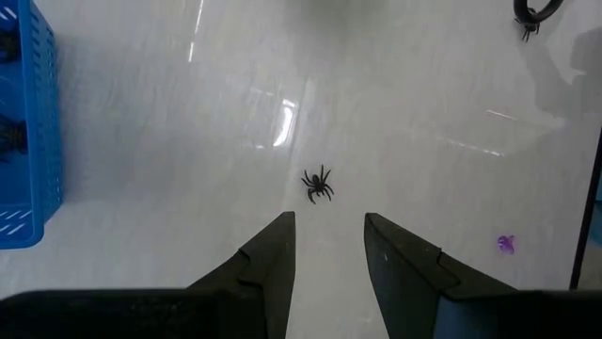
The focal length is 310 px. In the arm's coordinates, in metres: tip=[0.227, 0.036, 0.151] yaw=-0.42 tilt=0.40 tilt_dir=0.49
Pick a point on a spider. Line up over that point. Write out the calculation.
Spider: at (318, 184)
Going straight down, the gripper lands at: (270, 188)
Gap right in the picture ≈ 0.044 m
Gap up in the picture ≈ 0.003 m
Picture right, in the arm's axes = (cos(yaw), sin(yaw)) = (cos(-0.42), sin(-0.42)) = (0.913, -0.408)
Picture up, in the arm's axes = (-sin(yaw), cos(yaw)) = (0.408, 0.913)
Move = gap right × picture right + gap up × picture up = 0.044 × (0.913, -0.408) + 0.003 × (0.408, 0.913) = (0.041, -0.015) m
New position = tip + move = (0.227, 0.036) + (0.041, -0.015) = (0.268, 0.021) m
Distance to move = √(0.041² + (-0.015)²) = 0.044 m
Already lined up (within 0.02 m)? 0.044 ≥ 0.02, so no
